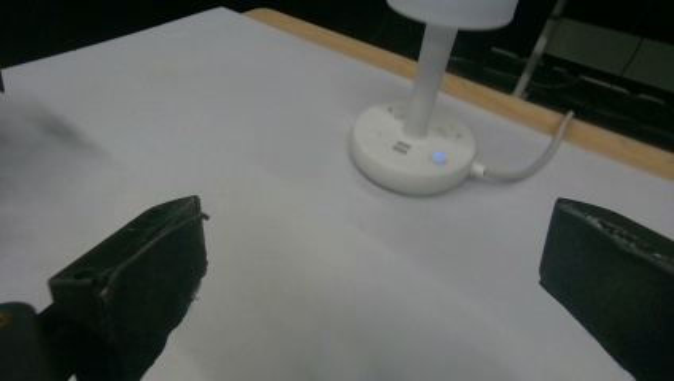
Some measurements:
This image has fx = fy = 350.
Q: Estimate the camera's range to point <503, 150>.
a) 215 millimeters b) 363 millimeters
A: b)
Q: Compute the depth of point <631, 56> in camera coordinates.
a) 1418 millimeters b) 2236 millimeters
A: a)
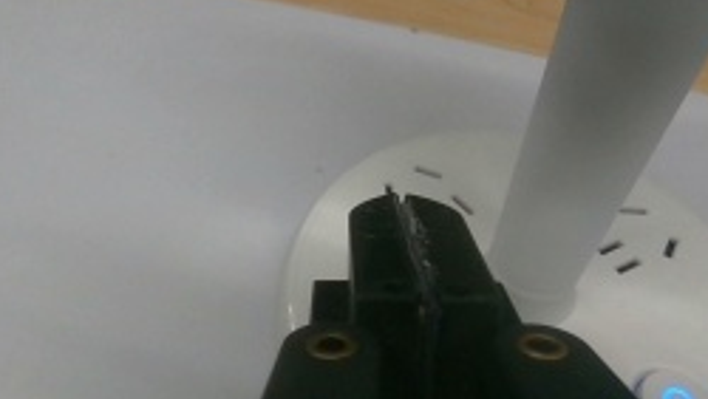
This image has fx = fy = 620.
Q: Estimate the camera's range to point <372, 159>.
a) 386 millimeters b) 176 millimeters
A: b)
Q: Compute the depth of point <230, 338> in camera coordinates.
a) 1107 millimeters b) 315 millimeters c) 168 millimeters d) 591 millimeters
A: c)
